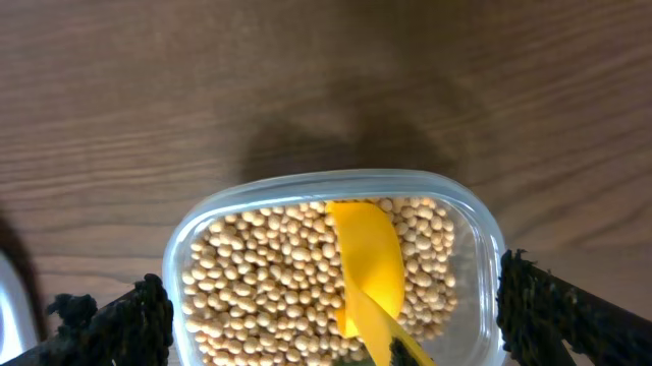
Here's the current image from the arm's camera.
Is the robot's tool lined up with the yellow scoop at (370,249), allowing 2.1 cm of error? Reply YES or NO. NO
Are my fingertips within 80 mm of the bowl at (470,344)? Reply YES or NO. NO
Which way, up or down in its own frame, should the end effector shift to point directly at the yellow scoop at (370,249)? down
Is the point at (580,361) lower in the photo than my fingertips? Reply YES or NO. YES
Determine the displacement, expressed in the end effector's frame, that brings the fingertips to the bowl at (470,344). right: 7.4 cm; down: 7.3 cm; forward: 4.6 cm
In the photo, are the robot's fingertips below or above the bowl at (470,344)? above
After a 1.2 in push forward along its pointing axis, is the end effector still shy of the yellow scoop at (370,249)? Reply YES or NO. YES
